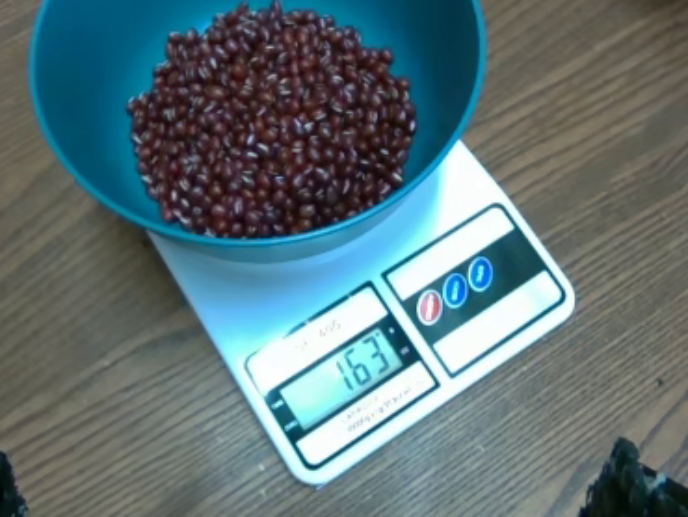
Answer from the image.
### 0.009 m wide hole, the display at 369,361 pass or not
No

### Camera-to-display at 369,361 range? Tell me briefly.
The camera is 0.266 m from the display at 369,361.

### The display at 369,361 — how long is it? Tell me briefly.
Roughly 0.052 m.

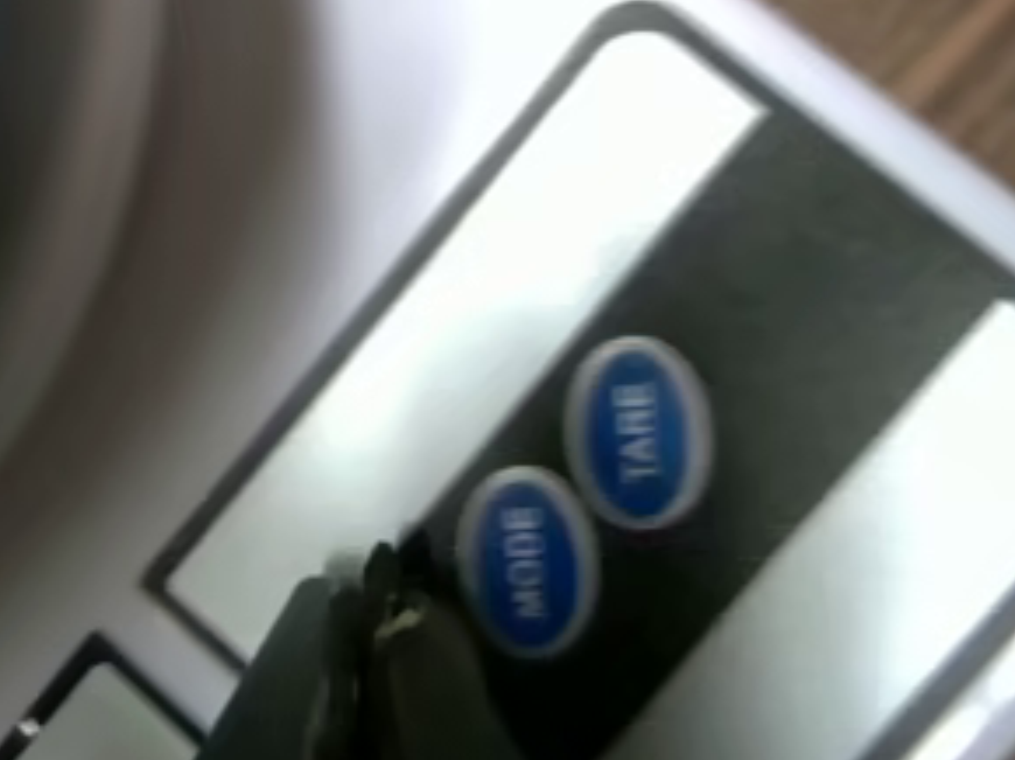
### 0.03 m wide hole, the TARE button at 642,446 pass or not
Yes

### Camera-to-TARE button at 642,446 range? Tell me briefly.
The camera is 0.094 m from the TARE button at 642,446.

